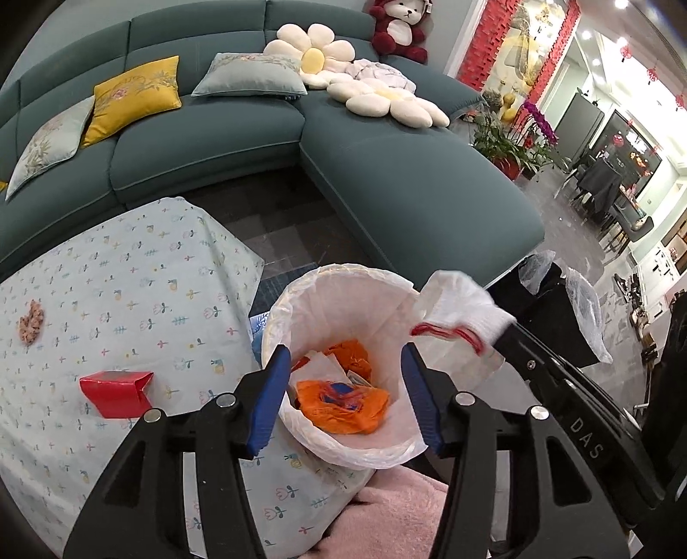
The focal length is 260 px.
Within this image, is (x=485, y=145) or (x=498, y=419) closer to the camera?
(x=498, y=419)

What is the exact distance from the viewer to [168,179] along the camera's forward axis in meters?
0.668

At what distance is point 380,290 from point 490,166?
0.861 meters

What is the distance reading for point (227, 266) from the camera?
490 millimetres

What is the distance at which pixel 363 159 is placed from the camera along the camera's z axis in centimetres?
68.7

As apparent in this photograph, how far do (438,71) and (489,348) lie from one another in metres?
1.709

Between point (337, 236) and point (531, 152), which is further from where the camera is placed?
point (531, 152)

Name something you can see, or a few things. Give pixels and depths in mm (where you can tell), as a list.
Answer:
- patterned tablecloth [142, 293]: 296 mm
- bin [344, 301]: 416 mm
- red box [116, 391]
- teal sofa [408, 181]: 650 mm
- orange wrapper [344, 402]: 401 mm

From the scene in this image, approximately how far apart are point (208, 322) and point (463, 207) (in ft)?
2.153

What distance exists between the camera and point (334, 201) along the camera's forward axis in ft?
2.511

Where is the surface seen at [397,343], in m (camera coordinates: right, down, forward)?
(0.090, 0.108, 0.432)

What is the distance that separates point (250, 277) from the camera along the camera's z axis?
56.8 cm

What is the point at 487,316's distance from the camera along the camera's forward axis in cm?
13.8

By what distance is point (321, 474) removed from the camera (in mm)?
242

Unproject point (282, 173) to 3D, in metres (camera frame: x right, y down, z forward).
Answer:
(-0.304, -0.520, 1.197)

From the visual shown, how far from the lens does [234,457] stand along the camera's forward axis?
5.4 cm

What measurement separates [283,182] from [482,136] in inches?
52.56
